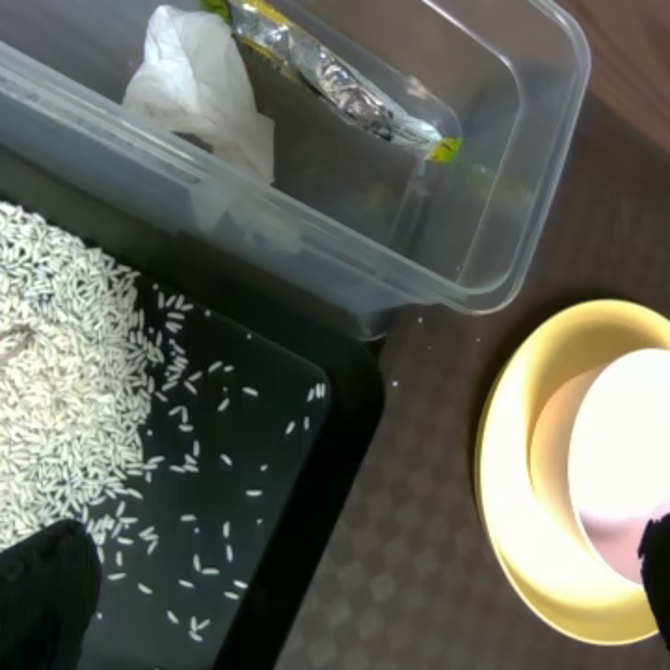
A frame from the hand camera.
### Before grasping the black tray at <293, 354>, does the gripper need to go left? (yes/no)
Yes

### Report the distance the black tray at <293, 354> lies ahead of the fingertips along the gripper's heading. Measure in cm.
18.1 cm along the approach axis.

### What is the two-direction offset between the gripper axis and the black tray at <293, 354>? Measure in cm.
Move 3.4 cm left and 6.0 cm down.

